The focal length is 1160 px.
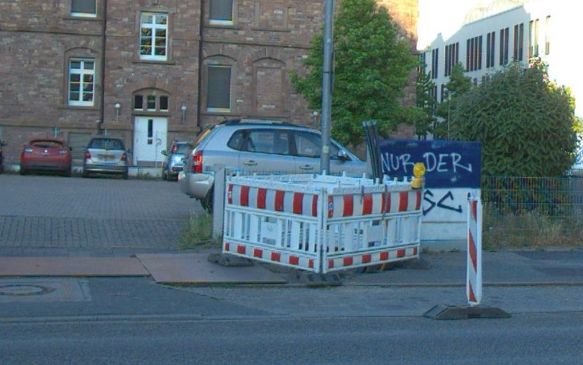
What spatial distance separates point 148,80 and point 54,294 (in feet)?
136

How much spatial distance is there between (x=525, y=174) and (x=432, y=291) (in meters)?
7.85

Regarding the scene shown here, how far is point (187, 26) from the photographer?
53199 mm

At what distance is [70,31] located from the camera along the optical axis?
53.0 m

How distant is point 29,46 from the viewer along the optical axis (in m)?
52.8

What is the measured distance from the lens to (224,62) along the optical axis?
5439cm

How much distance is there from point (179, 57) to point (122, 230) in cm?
3535

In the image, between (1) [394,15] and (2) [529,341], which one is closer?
(2) [529,341]

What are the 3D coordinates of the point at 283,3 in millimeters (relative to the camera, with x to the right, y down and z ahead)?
(-363, -7940, 54327)

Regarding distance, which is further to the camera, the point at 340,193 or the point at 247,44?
the point at 247,44

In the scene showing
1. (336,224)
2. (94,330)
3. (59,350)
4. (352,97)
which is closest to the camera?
(59,350)

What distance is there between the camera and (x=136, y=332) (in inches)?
399

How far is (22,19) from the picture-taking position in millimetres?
52762

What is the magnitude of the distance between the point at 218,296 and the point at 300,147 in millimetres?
8867

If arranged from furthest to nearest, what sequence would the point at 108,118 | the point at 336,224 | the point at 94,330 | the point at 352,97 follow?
the point at 108,118 → the point at 352,97 → the point at 336,224 → the point at 94,330

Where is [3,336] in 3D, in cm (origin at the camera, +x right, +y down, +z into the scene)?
(-235, 120, 1000)

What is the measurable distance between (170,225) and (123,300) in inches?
279

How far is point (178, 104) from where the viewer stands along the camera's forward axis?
175 ft

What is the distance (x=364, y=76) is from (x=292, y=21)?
917 cm

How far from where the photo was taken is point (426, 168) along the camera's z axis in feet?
50.3

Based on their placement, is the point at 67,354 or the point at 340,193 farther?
the point at 340,193

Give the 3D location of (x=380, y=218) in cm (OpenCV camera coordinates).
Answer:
(114, 44, 1492)

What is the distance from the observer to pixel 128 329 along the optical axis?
10.3m
